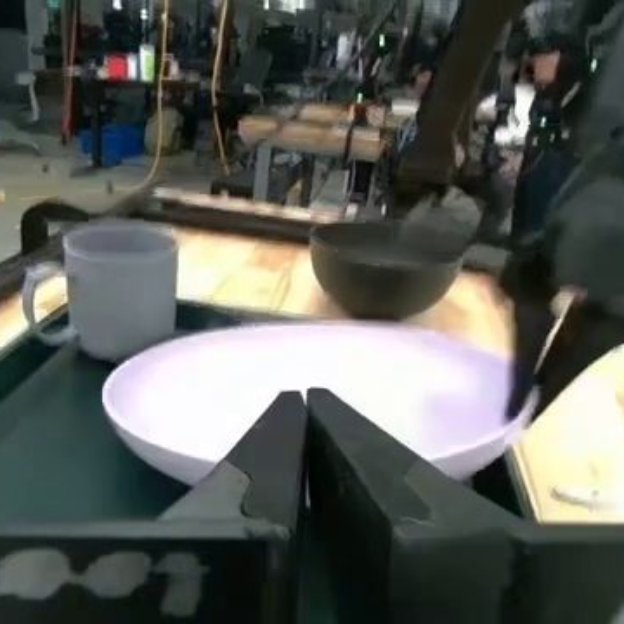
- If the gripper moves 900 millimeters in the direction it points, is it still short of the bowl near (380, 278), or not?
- No.
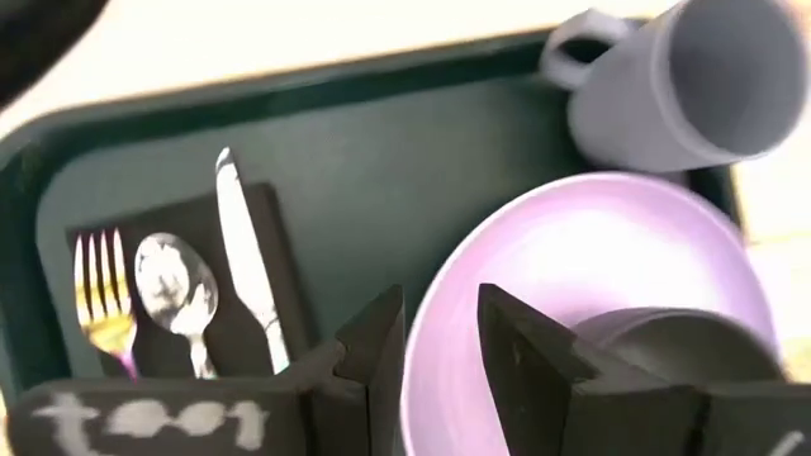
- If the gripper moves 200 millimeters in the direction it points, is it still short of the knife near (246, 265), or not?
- No.
